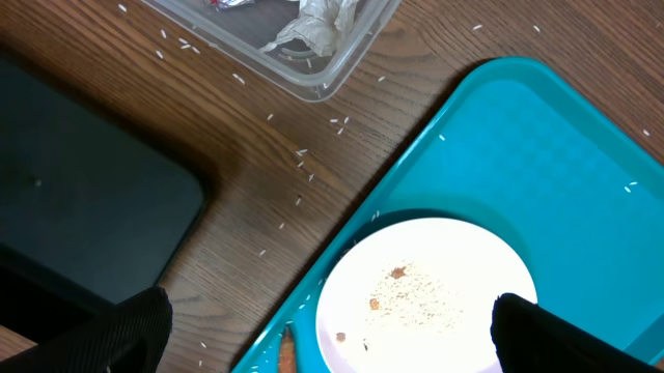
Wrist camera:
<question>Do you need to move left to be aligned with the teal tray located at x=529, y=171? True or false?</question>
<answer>false</answer>
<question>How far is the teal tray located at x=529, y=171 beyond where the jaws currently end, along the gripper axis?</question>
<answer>7.3in</answer>
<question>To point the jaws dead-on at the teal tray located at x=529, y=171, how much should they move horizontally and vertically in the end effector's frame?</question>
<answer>right: 6.4in, then down: 1.5in</answer>
